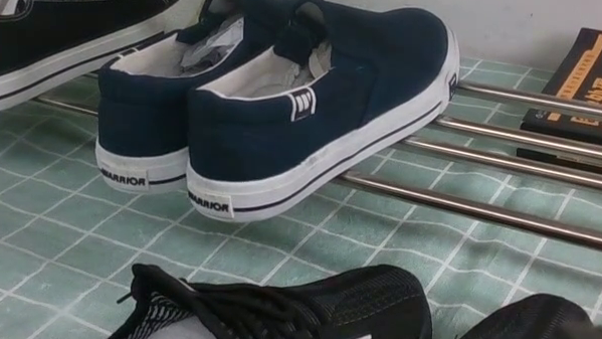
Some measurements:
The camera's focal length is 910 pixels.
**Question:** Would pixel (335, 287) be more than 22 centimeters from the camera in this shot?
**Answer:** yes

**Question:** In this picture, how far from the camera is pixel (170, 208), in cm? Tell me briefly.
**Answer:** 72.5 centimeters, roughly.

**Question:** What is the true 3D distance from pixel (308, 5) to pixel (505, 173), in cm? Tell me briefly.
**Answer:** It's about 23.7 centimeters.

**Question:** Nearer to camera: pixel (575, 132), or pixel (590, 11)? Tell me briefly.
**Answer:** It looks like pixel (575, 132) is nearer.

